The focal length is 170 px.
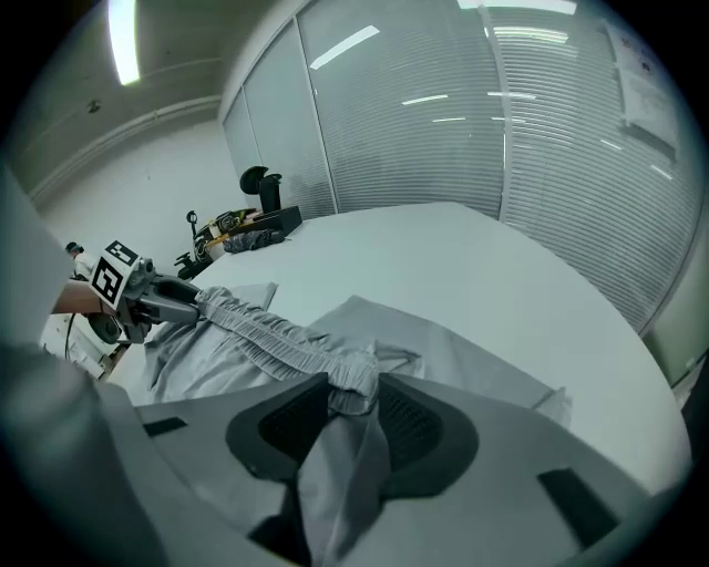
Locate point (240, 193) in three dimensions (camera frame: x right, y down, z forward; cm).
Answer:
(-188.4, -157.8, 225.6)

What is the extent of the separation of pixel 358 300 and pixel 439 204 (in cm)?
66.5

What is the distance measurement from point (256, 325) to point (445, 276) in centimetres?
26.5

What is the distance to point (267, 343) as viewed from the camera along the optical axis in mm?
158

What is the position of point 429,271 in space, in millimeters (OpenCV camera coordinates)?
(116, -25, 246)

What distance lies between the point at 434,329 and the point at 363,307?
86 mm

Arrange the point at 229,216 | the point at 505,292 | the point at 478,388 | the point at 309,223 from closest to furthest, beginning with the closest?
the point at 478,388, the point at 505,292, the point at 309,223, the point at 229,216

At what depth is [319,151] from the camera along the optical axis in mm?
1006

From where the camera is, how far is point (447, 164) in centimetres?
62.2

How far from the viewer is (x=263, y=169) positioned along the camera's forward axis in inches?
32.82

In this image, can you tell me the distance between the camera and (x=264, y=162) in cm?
146.5

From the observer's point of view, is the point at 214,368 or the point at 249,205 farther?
the point at 249,205

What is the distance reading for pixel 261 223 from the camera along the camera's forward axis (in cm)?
53.4

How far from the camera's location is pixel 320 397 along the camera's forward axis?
0.09 m

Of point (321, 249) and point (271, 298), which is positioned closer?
point (271, 298)

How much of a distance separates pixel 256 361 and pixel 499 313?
0.27 m

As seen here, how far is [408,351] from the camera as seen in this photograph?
13.5 cm

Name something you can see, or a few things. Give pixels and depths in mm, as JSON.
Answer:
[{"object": "white table", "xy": [465, 248], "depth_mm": 288}, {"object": "grey pants", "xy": [443, 338], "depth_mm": 147}]
